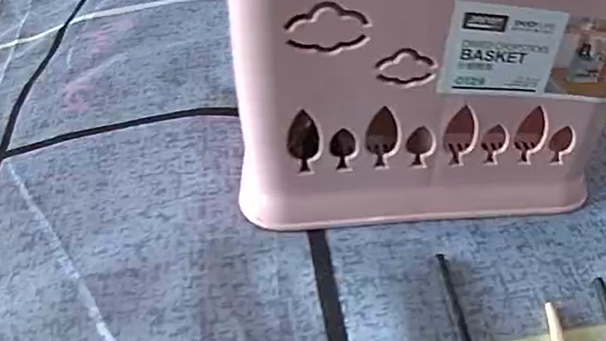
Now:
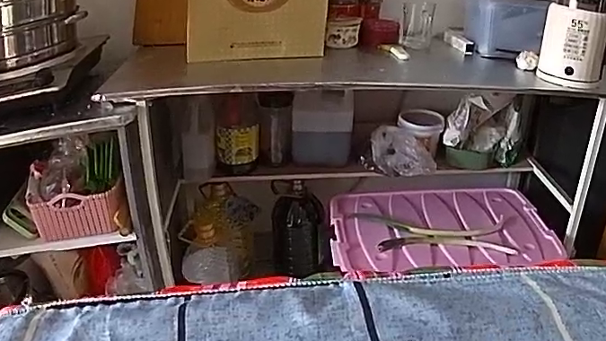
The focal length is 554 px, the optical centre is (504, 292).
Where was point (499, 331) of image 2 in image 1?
out of view
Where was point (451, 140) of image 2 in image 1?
out of view
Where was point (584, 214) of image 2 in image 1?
hidden
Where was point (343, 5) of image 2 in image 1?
out of view
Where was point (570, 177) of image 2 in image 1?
out of view
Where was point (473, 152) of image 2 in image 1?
out of view
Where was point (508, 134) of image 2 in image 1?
out of view
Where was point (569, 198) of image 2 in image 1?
out of view
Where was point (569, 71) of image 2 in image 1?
out of view
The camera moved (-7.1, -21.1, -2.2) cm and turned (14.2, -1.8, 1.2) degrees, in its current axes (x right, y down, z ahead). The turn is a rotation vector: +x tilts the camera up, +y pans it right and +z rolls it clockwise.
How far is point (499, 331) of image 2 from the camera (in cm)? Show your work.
Same point in image 1: out of view, so can't triangulate
Depth ≈ 48.4 cm
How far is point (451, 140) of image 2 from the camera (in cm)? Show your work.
Same point in image 1: out of view, so can't triangulate
Depth ≈ 146.3 cm
